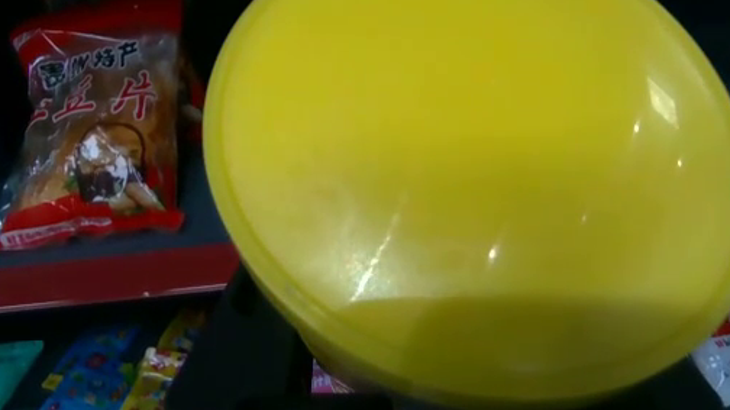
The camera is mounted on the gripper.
Query: please estimate depth for the spot at x=41, y=397
Use mm.
Result: 814
Query: please estimate depth for the spot at x=64, y=94
Use mm.
Result: 463
Query: please estimate depth for the spot at x=93, y=3
Use mm.
Result: 505
Query: please estimate depth for the spot at x=107, y=141
Use mm.
Result: 427
Query: please estimate depth for the spot at x=21, y=216
Use mm.
Result: 431
Query: please estimate depth for the spot at x=106, y=102
Use mm.
Result: 444
Query: How far is it from the spot at x=106, y=102 over to the spot at x=93, y=3 in mm?
Result: 144
